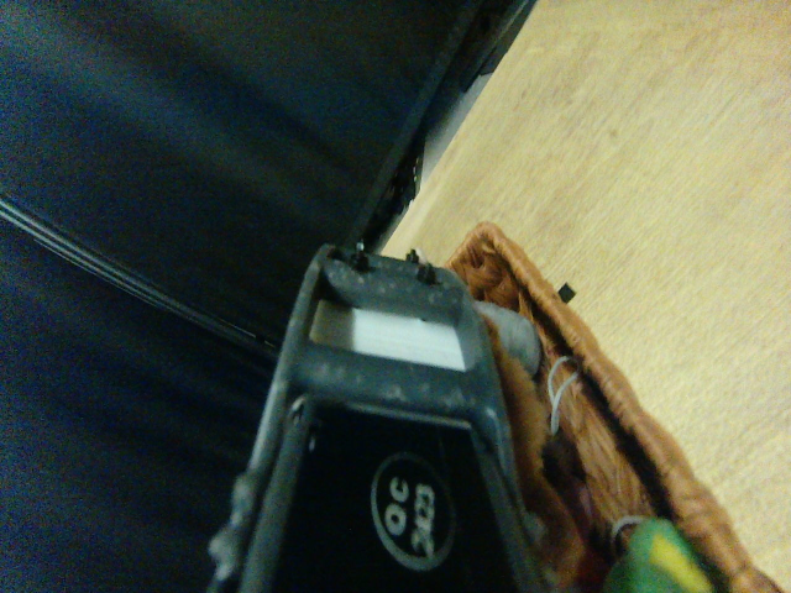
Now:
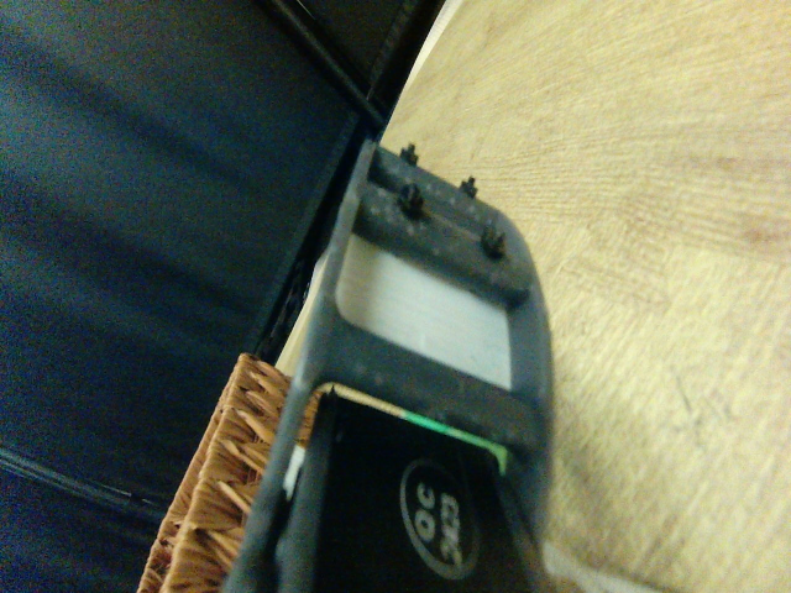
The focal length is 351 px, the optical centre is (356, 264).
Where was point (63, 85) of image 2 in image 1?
out of view
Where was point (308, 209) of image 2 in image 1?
[449, 51]
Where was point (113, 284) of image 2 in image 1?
[234, 128]
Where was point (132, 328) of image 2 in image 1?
[255, 180]
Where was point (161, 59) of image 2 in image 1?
out of view
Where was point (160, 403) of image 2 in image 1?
[280, 259]
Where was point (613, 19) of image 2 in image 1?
out of view
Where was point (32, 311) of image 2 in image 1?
[156, 151]
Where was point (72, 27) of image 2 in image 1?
out of view
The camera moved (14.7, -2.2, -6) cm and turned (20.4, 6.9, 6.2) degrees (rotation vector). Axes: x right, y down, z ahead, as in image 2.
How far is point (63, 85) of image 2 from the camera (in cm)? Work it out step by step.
Match in image 1: out of view, so can't triangulate
Estimated depth ≈ 55.1 cm
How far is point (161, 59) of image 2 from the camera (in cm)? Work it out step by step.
Match in image 1: out of view, so can't triangulate
Estimated depth ≈ 59.3 cm
